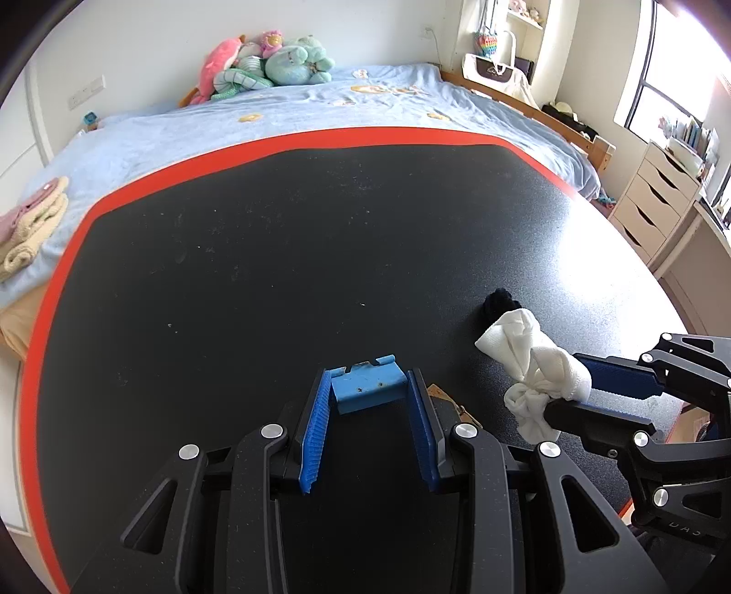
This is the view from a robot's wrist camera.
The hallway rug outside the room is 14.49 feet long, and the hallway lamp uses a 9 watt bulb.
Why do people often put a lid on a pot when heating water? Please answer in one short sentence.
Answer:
A lid keeps heat in, so the water boils faster.
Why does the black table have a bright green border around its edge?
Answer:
The border around the black table is actually red, not green.
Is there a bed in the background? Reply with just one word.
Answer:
Yes
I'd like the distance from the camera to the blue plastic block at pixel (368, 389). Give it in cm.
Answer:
11.2 cm or so.
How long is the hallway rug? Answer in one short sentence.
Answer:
The hallway rug is 14.49 feet long.
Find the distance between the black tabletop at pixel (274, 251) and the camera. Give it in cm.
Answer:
The black tabletop at pixel (274, 251) sits about 19.1 cm away.
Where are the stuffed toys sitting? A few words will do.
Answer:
On the bed
